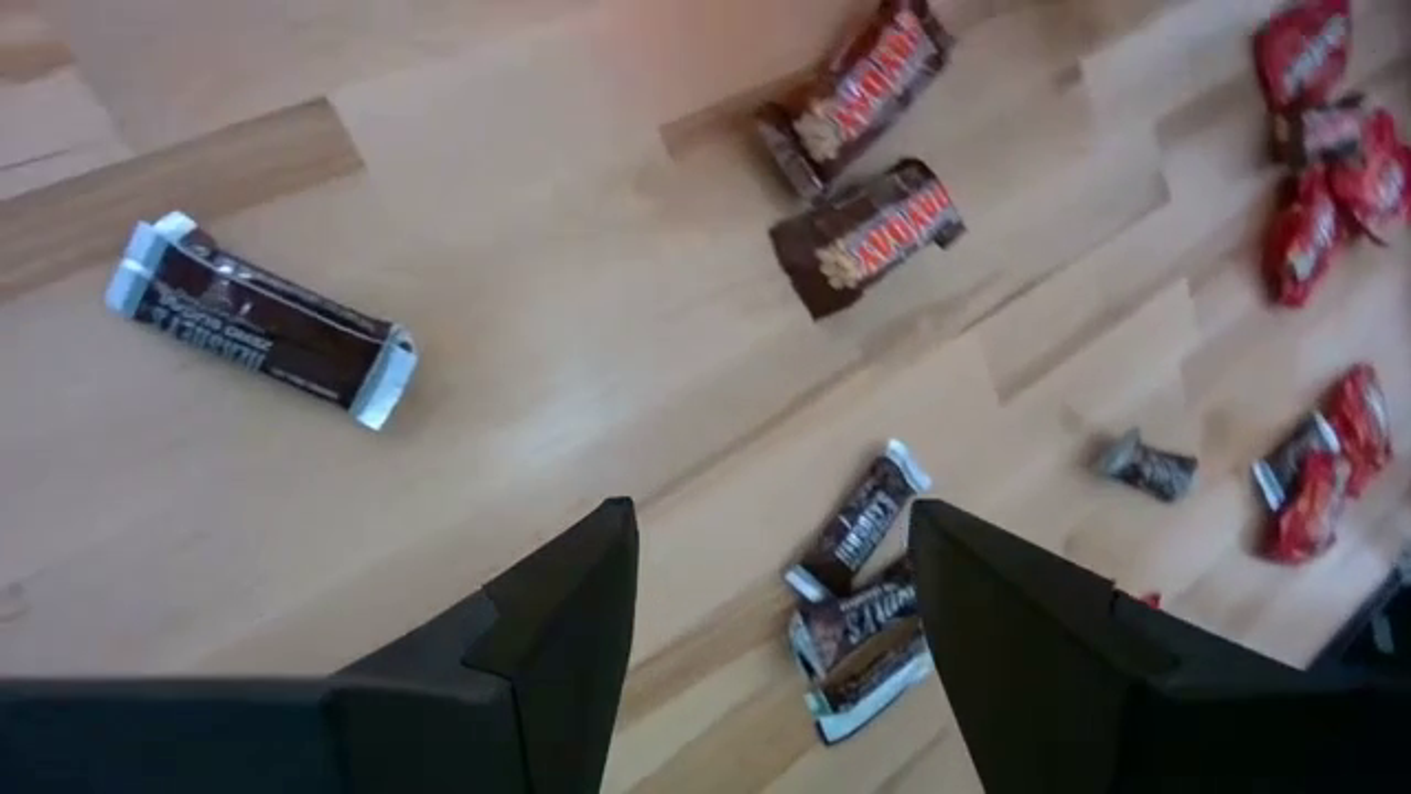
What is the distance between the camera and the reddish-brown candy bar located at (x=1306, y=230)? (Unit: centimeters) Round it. 42
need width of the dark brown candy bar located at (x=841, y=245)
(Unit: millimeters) 35
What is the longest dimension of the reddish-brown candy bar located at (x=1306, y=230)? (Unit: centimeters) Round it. 8
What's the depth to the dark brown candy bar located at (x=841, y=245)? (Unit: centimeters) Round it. 27
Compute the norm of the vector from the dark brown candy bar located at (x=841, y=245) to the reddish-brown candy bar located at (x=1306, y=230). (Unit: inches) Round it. 13
